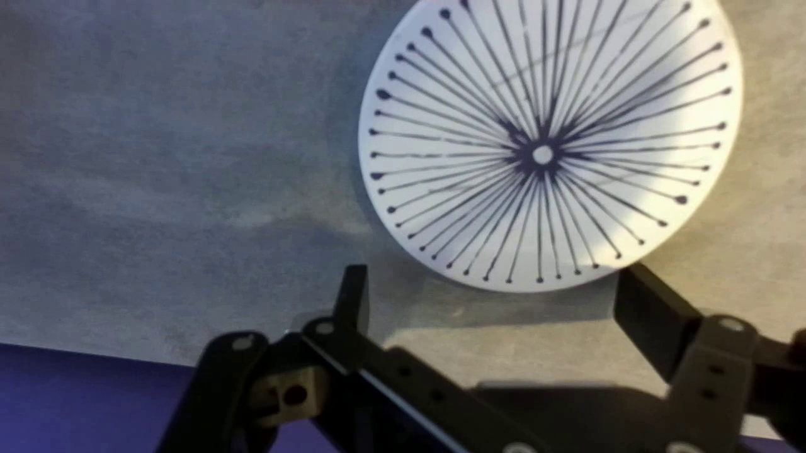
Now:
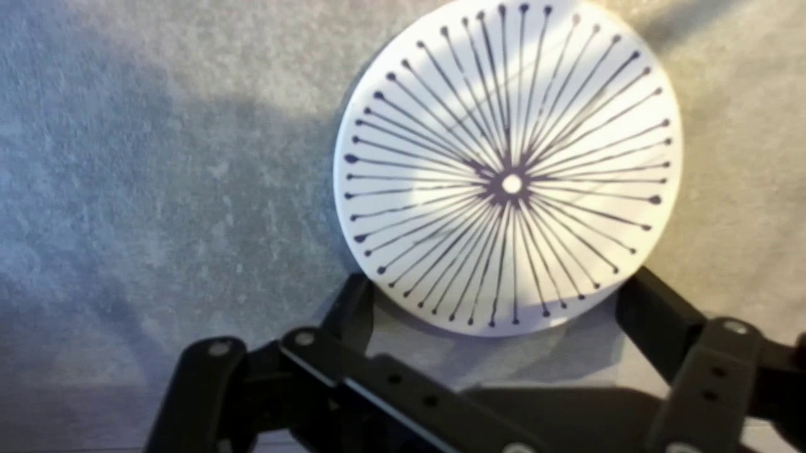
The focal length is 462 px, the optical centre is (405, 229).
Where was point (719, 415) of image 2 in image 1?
on the gripper
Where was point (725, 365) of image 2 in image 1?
on the gripper
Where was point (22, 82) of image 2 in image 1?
out of view
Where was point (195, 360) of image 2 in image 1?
on the gripper
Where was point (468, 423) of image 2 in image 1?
on the gripper
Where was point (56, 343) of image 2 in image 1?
out of view
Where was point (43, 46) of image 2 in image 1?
out of view
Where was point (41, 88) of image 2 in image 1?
out of view
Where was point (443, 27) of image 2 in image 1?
out of view
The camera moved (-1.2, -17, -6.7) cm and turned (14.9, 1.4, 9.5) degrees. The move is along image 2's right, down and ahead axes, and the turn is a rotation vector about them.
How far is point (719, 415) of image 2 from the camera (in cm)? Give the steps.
Same point in image 1: it moves with the camera, so can't triangulate
Estimated depth ≈ 7.8 cm
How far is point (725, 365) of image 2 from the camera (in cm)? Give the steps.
Same point in image 1: it moves with the camera, so can't triangulate
Estimated depth ≈ 9.3 cm
